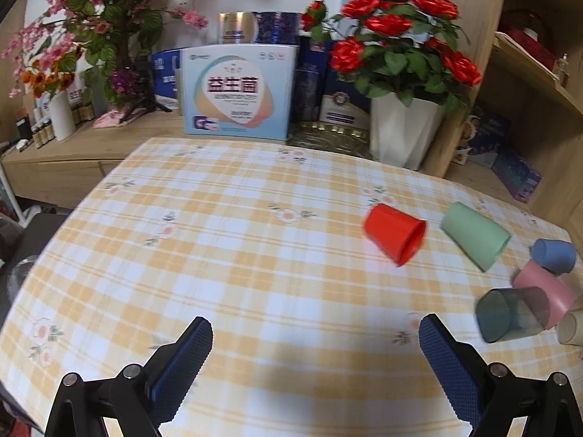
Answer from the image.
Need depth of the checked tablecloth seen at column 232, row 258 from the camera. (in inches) about 11.4 inches
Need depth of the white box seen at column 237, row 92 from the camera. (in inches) about 19.6 inches
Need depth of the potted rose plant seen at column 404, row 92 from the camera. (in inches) about 14.7 inches
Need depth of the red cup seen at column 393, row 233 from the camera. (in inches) about 11.5 inches
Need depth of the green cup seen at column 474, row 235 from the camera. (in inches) about 12.7 inches
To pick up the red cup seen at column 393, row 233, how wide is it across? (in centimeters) about 5.7 centimeters
